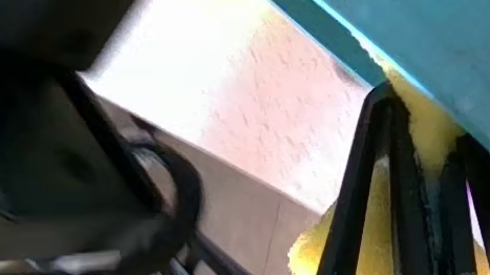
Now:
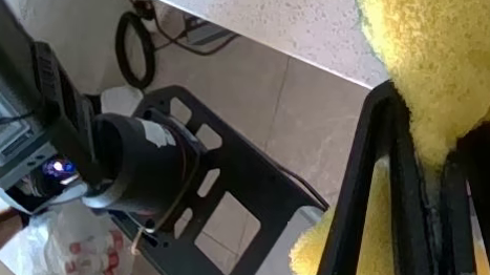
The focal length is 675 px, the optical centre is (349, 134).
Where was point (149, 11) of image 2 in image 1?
hidden
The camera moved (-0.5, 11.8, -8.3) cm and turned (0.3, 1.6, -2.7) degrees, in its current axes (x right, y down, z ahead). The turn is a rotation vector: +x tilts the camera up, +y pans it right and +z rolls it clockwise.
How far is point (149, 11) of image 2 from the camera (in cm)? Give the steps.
Match in image 1: hidden, so can't triangulate
Estimated depth ≈ 202.1 cm
